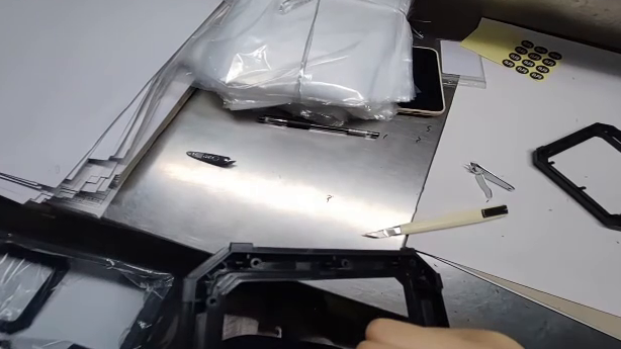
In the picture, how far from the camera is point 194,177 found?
346mm

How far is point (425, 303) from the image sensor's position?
19.0 centimetres

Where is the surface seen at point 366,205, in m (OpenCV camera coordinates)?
(0.059, 0.044, 0.363)

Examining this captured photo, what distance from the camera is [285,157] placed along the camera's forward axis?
1.231ft

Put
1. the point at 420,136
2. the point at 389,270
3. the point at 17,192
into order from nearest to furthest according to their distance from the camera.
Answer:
the point at 389,270 → the point at 17,192 → the point at 420,136

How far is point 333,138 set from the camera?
0.398m

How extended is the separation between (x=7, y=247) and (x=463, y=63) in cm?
81.6

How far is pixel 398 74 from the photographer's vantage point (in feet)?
1.189

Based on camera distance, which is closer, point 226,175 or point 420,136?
point 226,175

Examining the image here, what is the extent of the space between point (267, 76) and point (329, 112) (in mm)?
91

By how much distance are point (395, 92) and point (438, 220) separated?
0.624 ft

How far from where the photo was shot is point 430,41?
0.481 metres

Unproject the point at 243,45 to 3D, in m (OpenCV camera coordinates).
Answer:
(-0.077, -0.195, 0.343)

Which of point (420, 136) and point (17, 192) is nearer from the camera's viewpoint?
point (17, 192)

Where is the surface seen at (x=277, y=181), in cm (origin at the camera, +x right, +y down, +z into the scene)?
(-3.9, 1.0, 35.8)

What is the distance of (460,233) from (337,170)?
0.155 meters

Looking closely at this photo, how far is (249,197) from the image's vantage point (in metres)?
0.347

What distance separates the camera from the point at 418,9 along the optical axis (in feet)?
1.555

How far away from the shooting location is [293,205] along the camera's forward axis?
35.1 cm

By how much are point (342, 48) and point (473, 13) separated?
29.0cm

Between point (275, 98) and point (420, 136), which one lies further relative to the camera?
point (420, 136)

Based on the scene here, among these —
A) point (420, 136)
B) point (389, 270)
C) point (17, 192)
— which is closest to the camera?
point (389, 270)

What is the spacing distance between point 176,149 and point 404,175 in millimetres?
269
